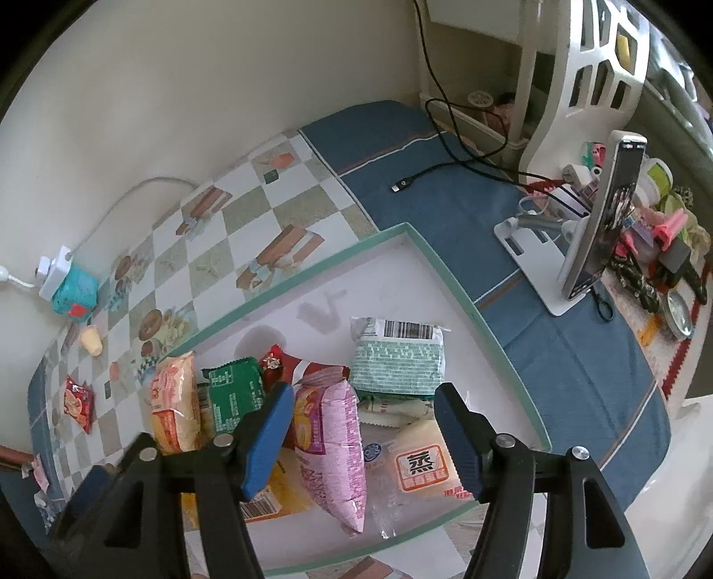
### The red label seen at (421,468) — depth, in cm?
The depth is 14.6 centimetres.

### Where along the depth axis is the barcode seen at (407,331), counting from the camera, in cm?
18.3 centimetres from the camera.

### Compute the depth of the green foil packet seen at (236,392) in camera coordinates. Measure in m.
Roughly 0.184 metres from the viewpoint.

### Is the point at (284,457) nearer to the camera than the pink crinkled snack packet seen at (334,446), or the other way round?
The pink crinkled snack packet seen at (334,446) is nearer the lens.

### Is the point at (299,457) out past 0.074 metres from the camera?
yes

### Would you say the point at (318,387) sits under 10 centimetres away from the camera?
no

